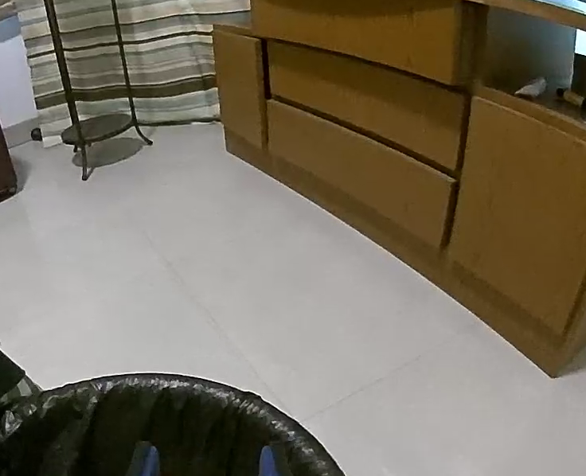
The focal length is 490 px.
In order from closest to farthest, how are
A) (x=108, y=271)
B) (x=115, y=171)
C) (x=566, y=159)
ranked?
1. (x=566, y=159)
2. (x=108, y=271)
3. (x=115, y=171)

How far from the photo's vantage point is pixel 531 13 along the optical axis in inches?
25.74

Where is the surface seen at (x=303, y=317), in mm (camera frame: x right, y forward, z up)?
(23, 1030, -166)

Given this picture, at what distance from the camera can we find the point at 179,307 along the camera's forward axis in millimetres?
1059

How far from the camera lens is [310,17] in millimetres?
1066

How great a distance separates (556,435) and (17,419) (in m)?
0.871

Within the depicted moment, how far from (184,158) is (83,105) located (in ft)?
1.793

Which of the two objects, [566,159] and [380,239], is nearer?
[566,159]

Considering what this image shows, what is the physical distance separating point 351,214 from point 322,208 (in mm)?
132

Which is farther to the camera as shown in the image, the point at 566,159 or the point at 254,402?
the point at 566,159

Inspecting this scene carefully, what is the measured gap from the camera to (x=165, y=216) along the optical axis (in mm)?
1391

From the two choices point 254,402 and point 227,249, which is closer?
point 254,402

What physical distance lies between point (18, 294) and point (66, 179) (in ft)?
2.195

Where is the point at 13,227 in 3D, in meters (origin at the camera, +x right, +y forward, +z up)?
(-0.884, 1.398, 0.067)

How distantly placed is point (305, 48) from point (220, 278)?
0.608m

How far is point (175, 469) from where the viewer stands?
0.276 metres

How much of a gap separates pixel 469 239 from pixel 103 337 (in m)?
0.797

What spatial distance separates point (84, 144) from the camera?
5.385 ft

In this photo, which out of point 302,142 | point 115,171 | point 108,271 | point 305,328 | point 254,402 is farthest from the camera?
point 115,171

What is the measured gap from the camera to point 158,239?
1296mm

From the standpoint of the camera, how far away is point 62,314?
104.2cm

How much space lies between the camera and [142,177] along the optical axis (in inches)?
63.74

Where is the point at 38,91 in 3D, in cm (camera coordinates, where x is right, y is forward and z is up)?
(-106.6, 188.6, 69.6)
